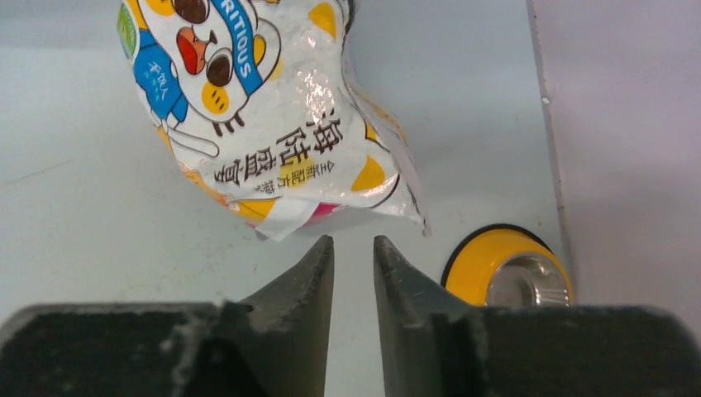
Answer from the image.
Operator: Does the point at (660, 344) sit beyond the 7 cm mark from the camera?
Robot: nope
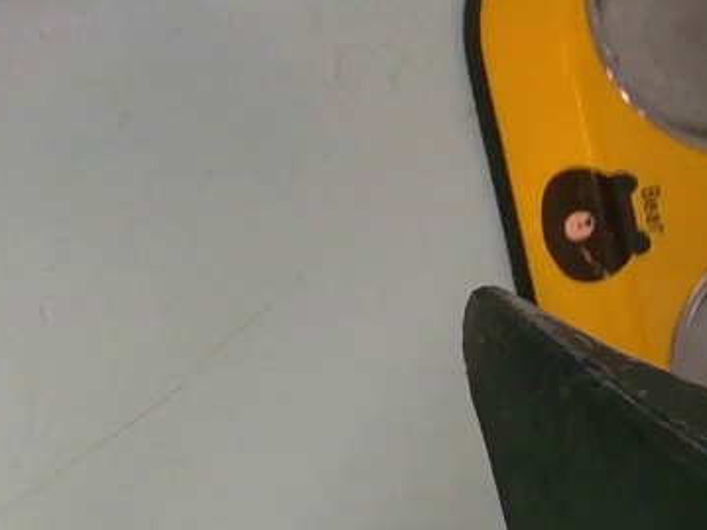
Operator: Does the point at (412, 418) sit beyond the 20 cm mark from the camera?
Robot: yep
